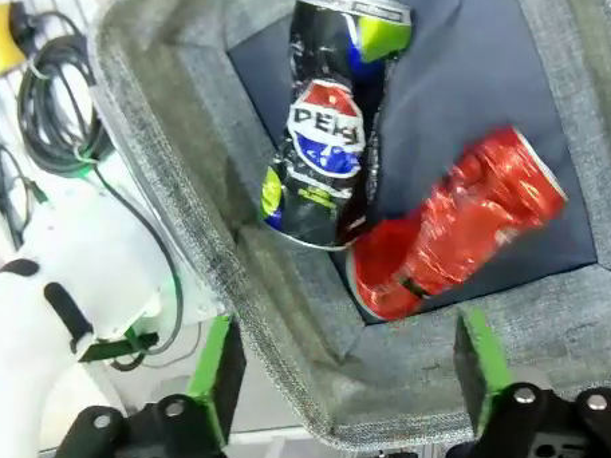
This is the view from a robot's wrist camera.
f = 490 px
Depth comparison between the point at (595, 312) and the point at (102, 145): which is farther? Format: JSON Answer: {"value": "point at (102, 145)"}
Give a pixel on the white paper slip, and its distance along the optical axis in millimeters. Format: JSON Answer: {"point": null, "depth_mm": null}
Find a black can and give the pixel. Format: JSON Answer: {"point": [328, 138]}
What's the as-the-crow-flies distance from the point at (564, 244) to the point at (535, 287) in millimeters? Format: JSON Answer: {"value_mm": 33}
